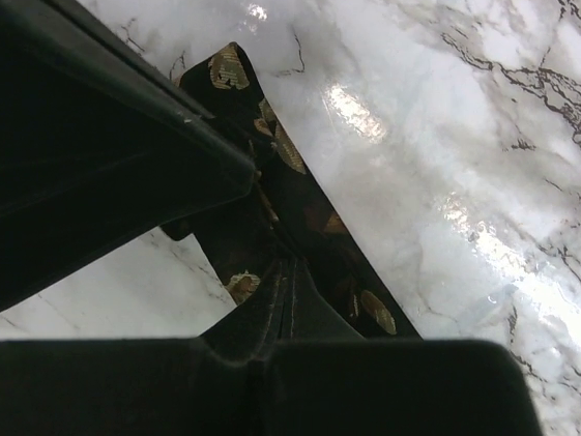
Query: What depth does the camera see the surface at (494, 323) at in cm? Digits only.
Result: 14.8
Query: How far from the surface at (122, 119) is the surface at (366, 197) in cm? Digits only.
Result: 9.3
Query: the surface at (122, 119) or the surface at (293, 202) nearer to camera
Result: surface at (122, 119)
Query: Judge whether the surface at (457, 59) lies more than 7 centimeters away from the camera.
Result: yes
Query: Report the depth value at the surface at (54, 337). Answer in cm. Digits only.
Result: 18.3
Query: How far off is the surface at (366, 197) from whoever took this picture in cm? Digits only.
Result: 15.2
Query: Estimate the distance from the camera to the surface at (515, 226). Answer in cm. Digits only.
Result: 14.3
